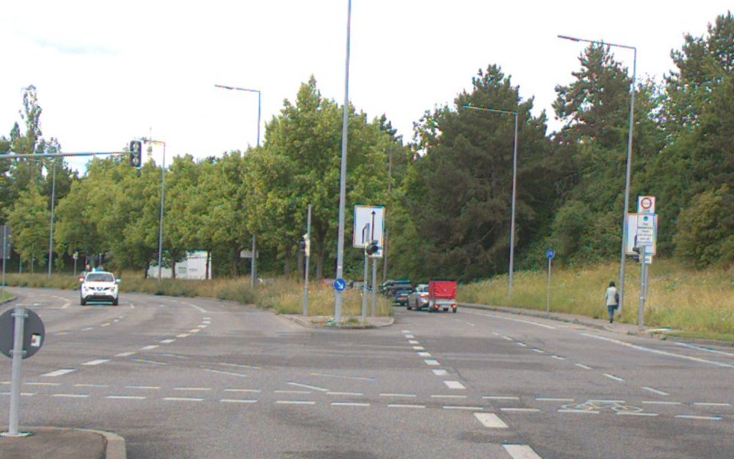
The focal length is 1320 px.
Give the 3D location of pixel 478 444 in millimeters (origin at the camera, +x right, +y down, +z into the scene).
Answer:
(1038, 1900, 12124)

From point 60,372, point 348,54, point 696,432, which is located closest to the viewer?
point 696,432

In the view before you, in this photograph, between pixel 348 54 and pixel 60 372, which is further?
pixel 348 54

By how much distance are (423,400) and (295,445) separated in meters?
5.11

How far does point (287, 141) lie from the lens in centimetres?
6314

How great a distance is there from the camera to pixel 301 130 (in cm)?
6239

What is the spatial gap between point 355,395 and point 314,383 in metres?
2.11

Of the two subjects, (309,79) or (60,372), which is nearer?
(60,372)

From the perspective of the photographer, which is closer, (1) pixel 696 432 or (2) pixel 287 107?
(1) pixel 696 432

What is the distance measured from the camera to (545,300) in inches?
2826

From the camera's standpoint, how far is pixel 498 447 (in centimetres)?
1192

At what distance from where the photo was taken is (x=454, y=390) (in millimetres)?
18491

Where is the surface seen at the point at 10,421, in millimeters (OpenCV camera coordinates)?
(-3616, 1857, 13412)

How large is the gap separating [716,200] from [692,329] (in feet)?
92.7

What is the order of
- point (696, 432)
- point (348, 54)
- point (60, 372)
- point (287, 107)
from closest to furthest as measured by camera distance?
1. point (696, 432)
2. point (60, 372)
3. point (348, 54)
4. point (287, 107)

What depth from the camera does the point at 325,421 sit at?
14.0 m

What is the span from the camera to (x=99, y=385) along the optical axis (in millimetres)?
18497

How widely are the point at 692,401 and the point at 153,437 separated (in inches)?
321

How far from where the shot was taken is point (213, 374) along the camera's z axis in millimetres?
21029

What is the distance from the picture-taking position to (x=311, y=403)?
16009 millimetres

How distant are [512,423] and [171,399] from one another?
4.66 meters

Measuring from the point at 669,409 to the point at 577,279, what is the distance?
63014 mm

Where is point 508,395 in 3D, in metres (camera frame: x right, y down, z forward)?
(1.93, 2.16, 17.87)
